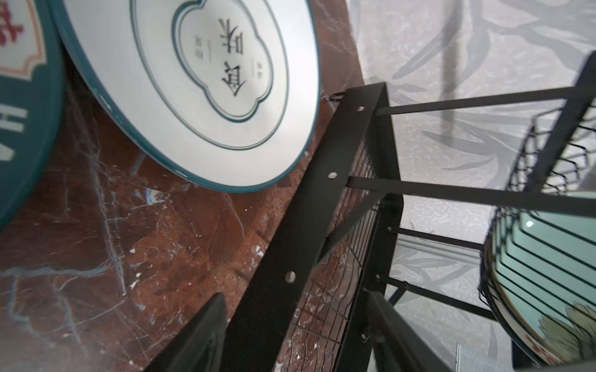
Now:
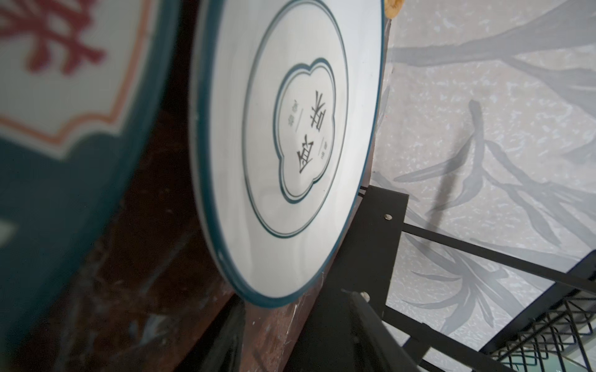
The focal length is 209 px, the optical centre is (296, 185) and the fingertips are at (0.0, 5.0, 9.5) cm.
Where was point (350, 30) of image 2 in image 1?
out of view
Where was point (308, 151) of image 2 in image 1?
[235, 75]
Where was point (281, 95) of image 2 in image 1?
[176, 35]
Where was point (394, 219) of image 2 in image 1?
[366, 108]
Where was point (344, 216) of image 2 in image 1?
[310, 121]
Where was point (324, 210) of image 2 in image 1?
[287, 122]
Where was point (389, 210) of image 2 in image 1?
[363, 102]
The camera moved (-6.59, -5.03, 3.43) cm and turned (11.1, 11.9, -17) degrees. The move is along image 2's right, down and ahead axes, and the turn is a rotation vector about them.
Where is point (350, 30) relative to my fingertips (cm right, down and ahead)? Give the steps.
In image 1: out of view, so can't triangulate
Depth ≈ 13.9 cm
Right of the camera ≈ 3.6 cm
Down from the camera ≈ -9.6 cm
From the fingertips = (right, down, depth) − fingertips = (3.6, -9.6, 13.9) − (0.0, 5.0, 9.5) = (3.6, -14.6, 4.4) cm
Between the fingers? no
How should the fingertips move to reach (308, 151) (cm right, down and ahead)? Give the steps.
In image 1: (235, 75)
Lens distortion: small
With the camera's turn undone = (235, 75) rotated by (-11.1, -11.9, 17) degrees = (222, 98)
Shift in x = 222 − 308 = -86 px
Pixels from centre = 222 − 296 = -74 px
Depth = (focal length × move right − pixels from centre × move ahead) ÷ shift = (209 × (-6.59) − (-74) × 3.43) ÷ (-86) = (-1377.31 − (-253.82)) ÷ (-86) = -1123.49 ÷ (-86) = 13.1 cm
Right of the camera = (x − centre x) × depth ÷ focal length = (308 − 296) × 13.1 ÷ 209 = 0.8 cm
Down from the camera = (y − centre y) × depth ÷ focal length = (151 − 185) × 13.1 ÷ 209 = -2.1 cm
From the fingertips = (right, down, depth) − fingertips = (0.8, -2.1, 13.1) − (0.0, 5.0, 9.5) = (0.8, -7.1, 3.6) cm
Between the fingers? no
